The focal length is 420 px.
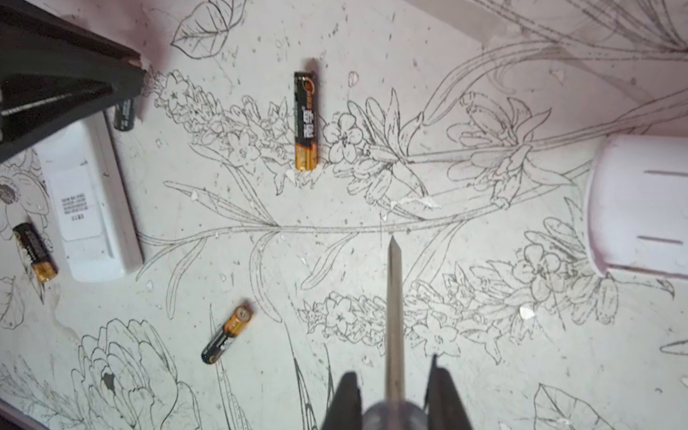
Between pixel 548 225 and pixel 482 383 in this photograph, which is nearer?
pixel 548 225

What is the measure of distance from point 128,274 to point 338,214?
0.153 meters

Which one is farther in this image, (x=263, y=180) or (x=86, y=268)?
(x=86, y=268)

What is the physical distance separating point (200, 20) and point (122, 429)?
0.284 metres

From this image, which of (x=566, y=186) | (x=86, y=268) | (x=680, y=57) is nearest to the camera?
(x=680, y=57)

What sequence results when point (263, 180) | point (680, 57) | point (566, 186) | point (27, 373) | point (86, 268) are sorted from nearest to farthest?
point (680, 57) < point (566, 186) < point (263, 180) < point (86, 268) < point (27, 373)

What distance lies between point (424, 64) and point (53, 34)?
6.67 inches

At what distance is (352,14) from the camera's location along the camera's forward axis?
0.180 m

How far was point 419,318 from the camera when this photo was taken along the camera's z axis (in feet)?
0.668

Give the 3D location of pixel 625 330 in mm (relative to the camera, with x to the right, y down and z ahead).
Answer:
(109, 42, 160)

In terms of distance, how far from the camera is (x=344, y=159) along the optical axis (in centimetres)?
20.1

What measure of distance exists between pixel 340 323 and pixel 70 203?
0.187m

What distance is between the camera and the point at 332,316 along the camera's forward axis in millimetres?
229

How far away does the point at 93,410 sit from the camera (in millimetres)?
366

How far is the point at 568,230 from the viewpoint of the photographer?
0.160 meters

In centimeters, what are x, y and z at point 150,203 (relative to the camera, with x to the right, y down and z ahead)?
(-11.6, -0.9, 27.6)

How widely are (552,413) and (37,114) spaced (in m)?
0.264

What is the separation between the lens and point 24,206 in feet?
1.133

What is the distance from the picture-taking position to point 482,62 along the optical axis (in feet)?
0.518

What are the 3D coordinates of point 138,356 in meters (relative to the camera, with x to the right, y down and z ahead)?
(-0.136, 0.086, 0.320)

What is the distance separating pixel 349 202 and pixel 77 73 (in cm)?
13.3

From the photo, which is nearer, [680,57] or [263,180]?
[680,57]

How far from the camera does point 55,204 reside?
29.4 cm
